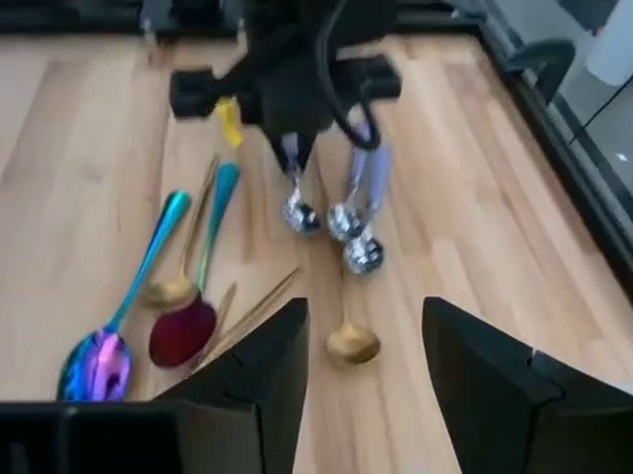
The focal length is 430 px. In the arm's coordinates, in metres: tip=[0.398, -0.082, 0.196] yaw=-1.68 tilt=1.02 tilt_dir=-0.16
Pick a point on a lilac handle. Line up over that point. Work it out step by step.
Lilac handle: at (377, 198)
Going straight down, the gripper lands at: (323, 466)
Error right in the picture ≈ 0.045 m
Error up in the picture ≈ 0.220 m
Picture right, in the arm's axes = (cos(yaw), sin(yaw)) = (cos(-1.68), sin(-1.68)) = (-0.109, -0.994)
Picture up, in the arm's axes = (-sin(yaw), cos(yaw)) = (0.994, -0.109)
Move = error right · picture right + error up · picture up = 0.045 · (-0.109, -0.994) + 0.220 · (0.994, -0.109) = (0.214, -0.069) m
New position = tip + move = (0.398, -0.082) + (0.214, -0.069) = (0.612, -0.151) m
Distance to move = √(0.214² + (-0.069)²) = 0.225 m
Lined up to begin with (within 0.02 m)? 0.225 ≥ 0.02, so no
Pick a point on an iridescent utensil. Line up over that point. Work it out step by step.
Iridescent utensil: at (183, 328)
Going straight down, the gripper lands at: (323, 466)
Error right in the picture ≈ -0.098 m
Error up in the picture ≈ 0.079 m
Picture right, in the arm's axes = (cos(yaw), sin(yaw)) = (cos(-1.68), sin(-1.68)) = (-0.109, -0.994)
Picture up, in the arm's axes = (-sin(yaw), cos(yaw)) = (0.994, -0.109)
Move = error right · picture right + error up · picture up = -0.098 · (-0.109, -0.994) + 0.079 · (0.994, -0.109) = (0.089, 0.089) m
New position = tip + move = (0.398, -0.082) + (0.089, 0.089) = (0.487, 0.007) m
Distance to move = √(0.089² + 0.089²) = 0.126 m
Lined up to begin with (within 0.02 m)? 0.126 ≥ 0.02, so no
